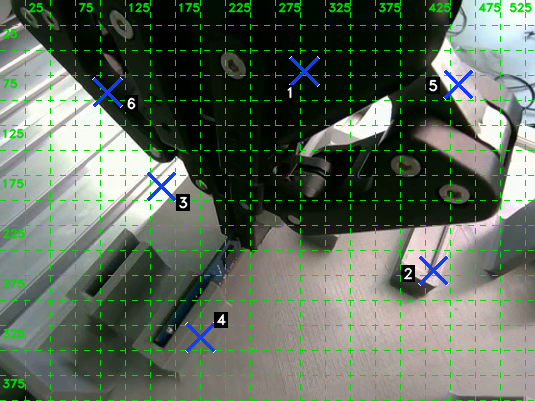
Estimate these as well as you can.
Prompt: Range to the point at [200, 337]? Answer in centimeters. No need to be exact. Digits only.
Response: 14

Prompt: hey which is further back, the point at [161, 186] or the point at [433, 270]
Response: point at [161, 186]

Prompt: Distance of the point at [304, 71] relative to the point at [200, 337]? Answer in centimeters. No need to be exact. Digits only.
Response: 12

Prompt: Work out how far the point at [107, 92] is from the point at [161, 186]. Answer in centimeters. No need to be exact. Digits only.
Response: 9

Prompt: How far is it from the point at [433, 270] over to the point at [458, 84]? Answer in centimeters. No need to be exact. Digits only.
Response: 10

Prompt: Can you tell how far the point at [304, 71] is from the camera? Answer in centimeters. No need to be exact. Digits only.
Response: 7

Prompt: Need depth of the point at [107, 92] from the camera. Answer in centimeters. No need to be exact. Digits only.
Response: 10

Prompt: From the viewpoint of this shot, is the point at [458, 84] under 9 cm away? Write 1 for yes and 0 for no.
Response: 1

